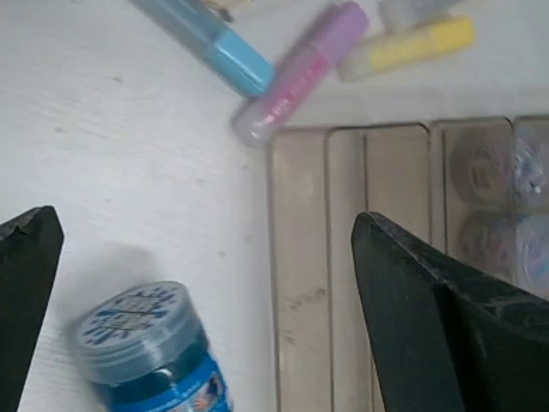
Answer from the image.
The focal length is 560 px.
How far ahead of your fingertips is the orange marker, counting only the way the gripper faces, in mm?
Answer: 256 mm.
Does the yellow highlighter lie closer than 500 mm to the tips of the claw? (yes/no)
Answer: Yes.
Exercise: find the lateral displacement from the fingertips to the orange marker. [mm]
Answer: Right 147 mm.
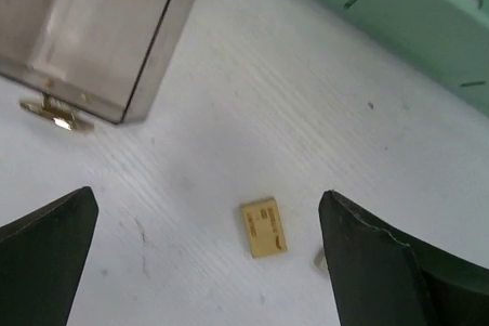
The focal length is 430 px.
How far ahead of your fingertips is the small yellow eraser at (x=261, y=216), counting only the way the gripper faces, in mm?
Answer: 49 mm.
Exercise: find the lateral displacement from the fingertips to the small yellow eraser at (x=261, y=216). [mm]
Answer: Right 28 mm.
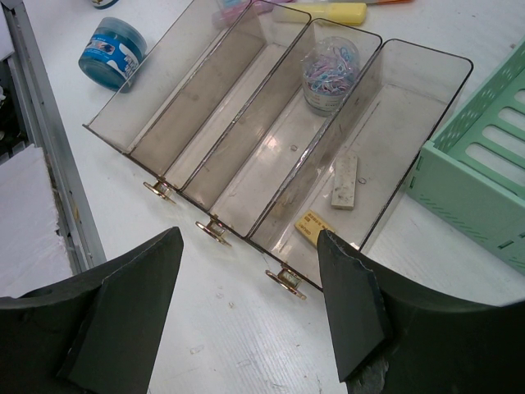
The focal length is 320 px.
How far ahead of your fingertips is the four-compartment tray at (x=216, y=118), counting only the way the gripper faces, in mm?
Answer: 241 mm.
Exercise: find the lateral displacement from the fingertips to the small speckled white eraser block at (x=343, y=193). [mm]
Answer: Right 80 mm.
